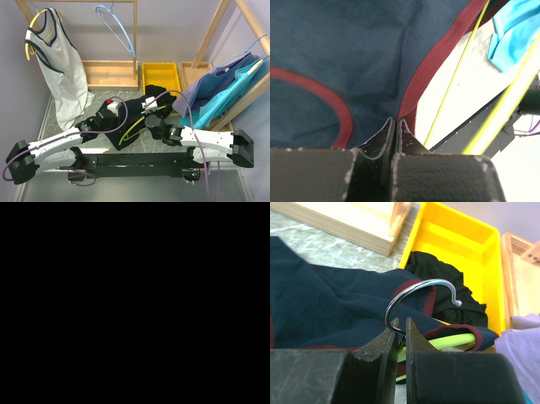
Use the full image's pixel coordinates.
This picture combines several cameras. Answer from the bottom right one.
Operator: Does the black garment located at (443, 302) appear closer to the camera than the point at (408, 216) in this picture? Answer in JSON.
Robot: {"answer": true}
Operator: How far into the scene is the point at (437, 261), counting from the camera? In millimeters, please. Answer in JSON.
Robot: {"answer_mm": 394}
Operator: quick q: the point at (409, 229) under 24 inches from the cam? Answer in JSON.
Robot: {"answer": true}
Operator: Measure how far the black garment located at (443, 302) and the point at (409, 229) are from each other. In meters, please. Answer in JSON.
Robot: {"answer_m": 0.261}
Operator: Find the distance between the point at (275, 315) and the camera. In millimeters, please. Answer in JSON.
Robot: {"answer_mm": 240}
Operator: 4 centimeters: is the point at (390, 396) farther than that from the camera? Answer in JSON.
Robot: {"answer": true}
